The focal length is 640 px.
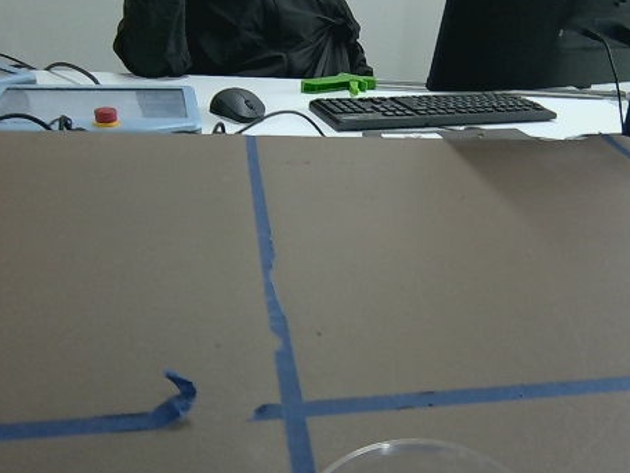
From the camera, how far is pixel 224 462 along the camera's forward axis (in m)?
0.269

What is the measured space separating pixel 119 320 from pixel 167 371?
0.054 meters

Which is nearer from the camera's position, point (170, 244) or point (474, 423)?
point (474, 423)

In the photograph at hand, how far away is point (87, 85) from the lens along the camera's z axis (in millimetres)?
1036

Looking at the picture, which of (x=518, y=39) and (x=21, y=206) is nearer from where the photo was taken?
(x=21, y=206)

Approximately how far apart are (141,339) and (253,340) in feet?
0.188

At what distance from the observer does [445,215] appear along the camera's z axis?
19.93 inches

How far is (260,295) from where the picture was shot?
384 mm

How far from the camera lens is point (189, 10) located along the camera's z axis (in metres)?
1.371

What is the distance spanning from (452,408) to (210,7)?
4.062ft

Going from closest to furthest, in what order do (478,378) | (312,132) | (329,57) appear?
1. (478,378)
2. (312,132)
3. (329,57)

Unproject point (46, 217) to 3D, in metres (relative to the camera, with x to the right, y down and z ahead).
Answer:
(-0.187, -0.013, 0.459)

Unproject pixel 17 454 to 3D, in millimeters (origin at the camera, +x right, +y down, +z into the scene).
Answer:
(-120, 88, 269)

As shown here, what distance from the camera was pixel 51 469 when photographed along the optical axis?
0.860 ft

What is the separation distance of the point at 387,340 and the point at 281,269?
97mm

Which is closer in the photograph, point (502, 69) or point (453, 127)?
point (502, 69)

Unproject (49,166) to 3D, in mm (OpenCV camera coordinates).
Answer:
(-219, -58, 542)

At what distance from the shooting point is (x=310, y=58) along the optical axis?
1.426 metres

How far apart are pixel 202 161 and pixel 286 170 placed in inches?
2.99

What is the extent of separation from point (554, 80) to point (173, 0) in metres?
0.755

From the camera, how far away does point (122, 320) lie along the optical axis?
35.4 centimetres

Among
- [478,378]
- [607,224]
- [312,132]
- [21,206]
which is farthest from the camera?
[312,132]

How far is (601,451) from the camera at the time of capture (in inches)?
11.14
